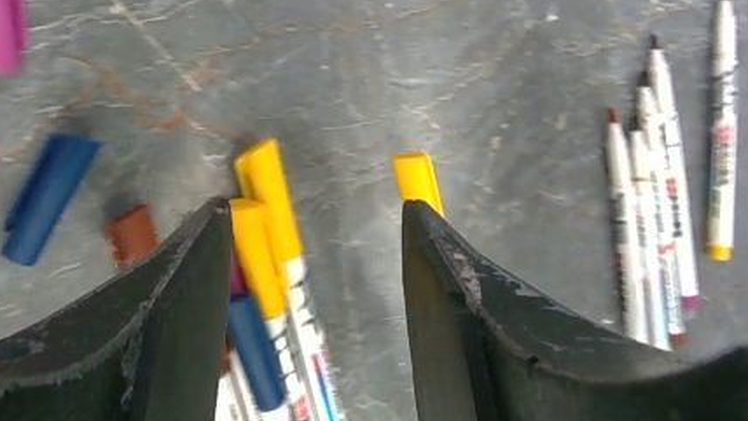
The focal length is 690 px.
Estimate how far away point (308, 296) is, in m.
0.240
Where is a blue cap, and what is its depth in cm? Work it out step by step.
Position in the image: (67, 154)
Opposite edges: (12, 259), (77, 137)
Span in the image = √((77 − 12)² + (259 − 137)²) = 138 px
True span ≈ 4.0 cm
Distance from the camera = focal length × true span / span in the image = 690 × 4.0 / 138 = 20.0 cm
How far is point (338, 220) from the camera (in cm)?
25.2
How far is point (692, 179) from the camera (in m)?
0.336
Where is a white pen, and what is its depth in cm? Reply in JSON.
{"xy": [724, 62], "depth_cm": 33.1}
